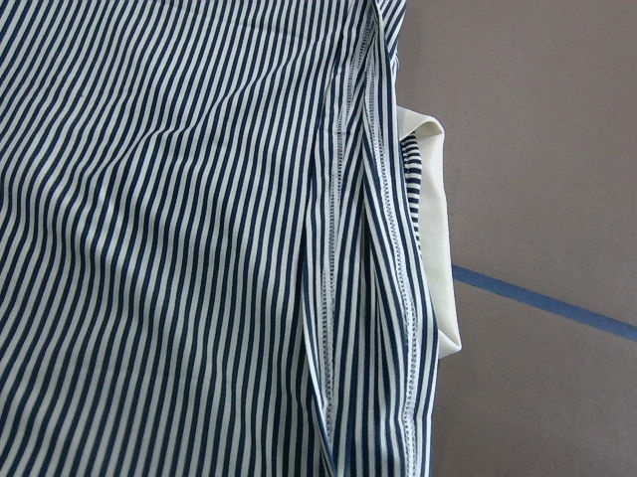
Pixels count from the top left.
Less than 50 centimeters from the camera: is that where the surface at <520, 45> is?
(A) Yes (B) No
(A)
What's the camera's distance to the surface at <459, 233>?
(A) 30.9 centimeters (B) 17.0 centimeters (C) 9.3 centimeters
(A)
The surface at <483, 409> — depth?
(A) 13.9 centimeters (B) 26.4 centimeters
(B)
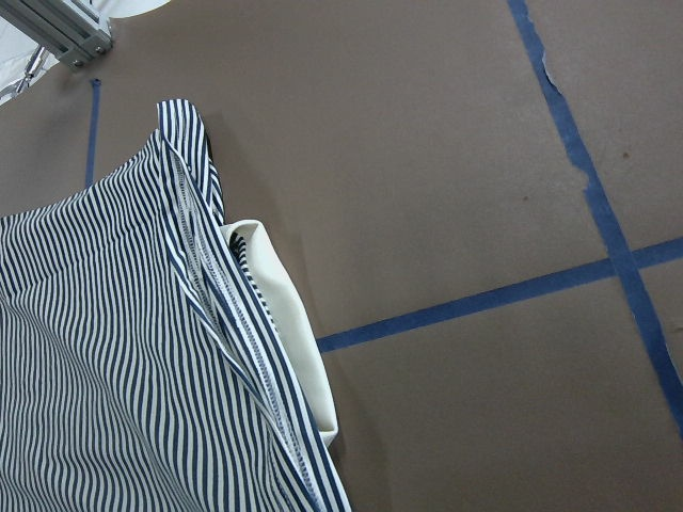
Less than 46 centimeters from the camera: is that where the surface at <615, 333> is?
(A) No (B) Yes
(B)
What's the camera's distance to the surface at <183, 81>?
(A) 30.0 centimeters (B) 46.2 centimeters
(B)
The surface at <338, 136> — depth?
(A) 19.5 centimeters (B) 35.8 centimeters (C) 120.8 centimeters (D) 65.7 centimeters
(B)
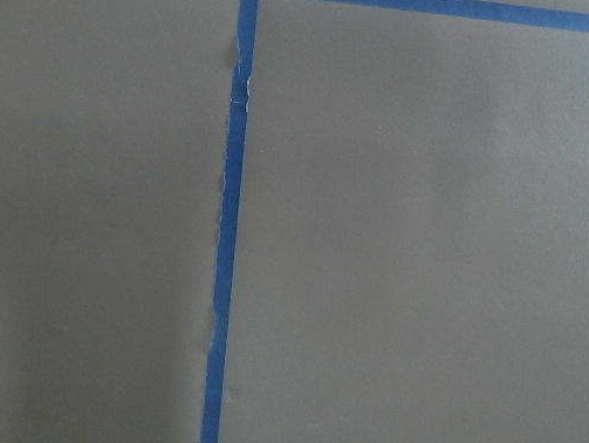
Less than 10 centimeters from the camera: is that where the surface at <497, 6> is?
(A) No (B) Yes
(A)
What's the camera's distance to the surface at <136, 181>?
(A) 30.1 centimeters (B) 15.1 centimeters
(A)
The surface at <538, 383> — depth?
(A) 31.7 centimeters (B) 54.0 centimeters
(A)
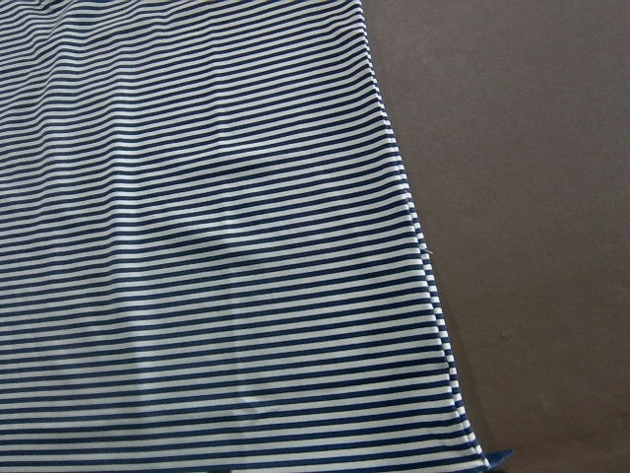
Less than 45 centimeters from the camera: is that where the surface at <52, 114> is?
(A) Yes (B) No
(A)
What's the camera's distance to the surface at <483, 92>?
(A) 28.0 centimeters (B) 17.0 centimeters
(A)
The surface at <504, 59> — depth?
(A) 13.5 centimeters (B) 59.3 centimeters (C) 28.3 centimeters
(C)
